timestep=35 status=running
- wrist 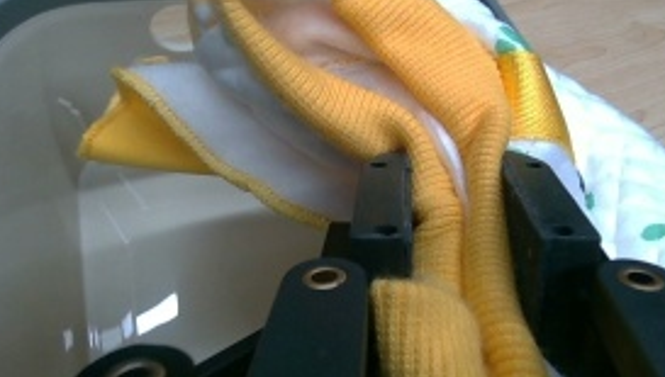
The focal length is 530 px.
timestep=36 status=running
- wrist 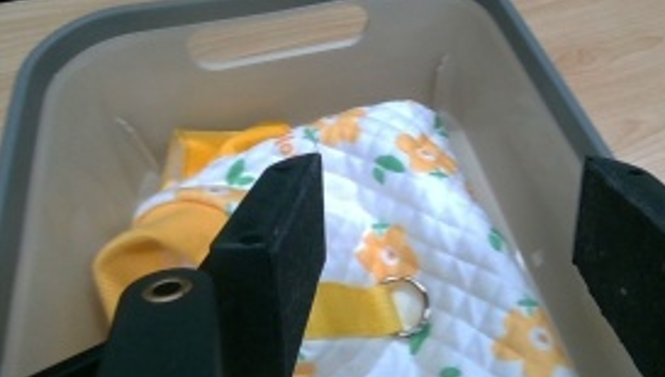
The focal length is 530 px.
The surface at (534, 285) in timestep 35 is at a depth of 8 cm.
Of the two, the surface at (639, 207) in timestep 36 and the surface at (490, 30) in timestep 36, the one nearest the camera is the surface at (639, 207) in timestep 36.
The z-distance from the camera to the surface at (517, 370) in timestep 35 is 7 cm.
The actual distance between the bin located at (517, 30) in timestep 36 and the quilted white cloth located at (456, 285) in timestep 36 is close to 11 cm.
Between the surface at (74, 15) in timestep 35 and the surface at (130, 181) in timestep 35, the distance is 8 cm.
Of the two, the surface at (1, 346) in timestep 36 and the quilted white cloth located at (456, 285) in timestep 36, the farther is the quilted white cloth located at (456, 285) in timestep 36.
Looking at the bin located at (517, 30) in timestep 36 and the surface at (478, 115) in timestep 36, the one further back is the surface at (478, 115) in timestep 36.
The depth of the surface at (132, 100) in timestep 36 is 25 cm.
